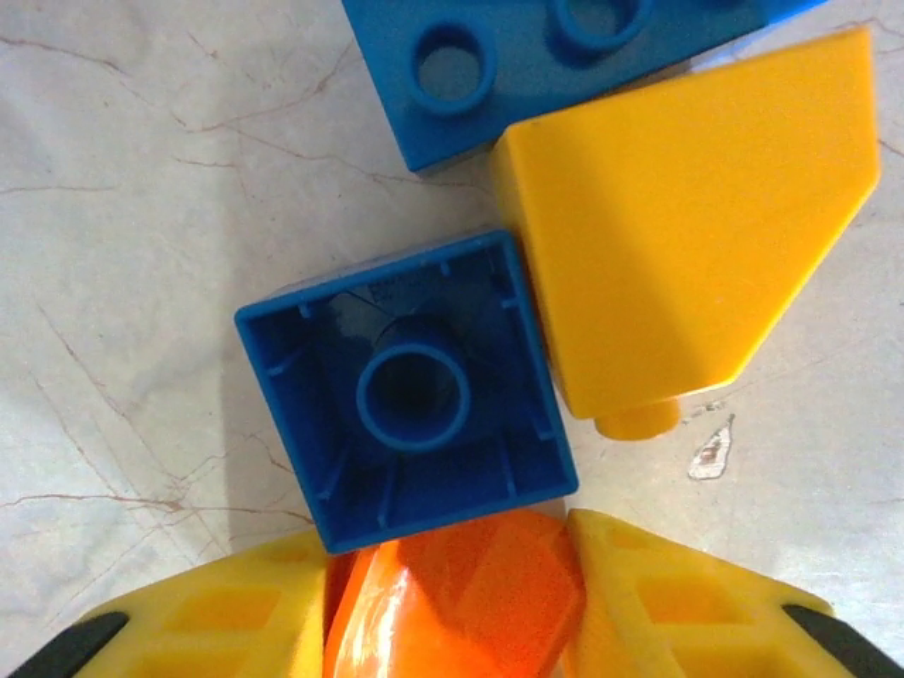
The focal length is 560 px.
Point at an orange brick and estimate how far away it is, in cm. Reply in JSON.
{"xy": [466, 601], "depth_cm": 7.9}
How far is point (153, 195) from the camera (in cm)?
8.0
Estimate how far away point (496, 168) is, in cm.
6.8
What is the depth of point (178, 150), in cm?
7.8
